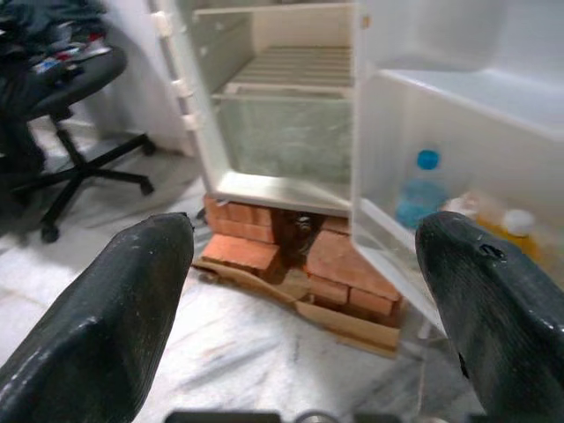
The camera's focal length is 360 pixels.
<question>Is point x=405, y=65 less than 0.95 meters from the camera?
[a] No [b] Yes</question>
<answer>[b]</answer>
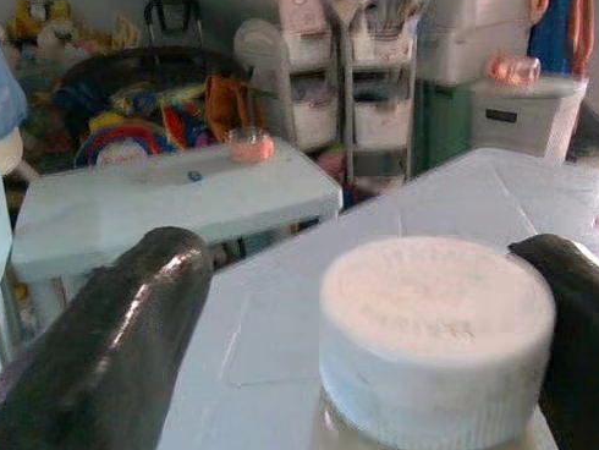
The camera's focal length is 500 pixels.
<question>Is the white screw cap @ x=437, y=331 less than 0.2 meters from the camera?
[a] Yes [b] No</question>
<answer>[a]</answer>
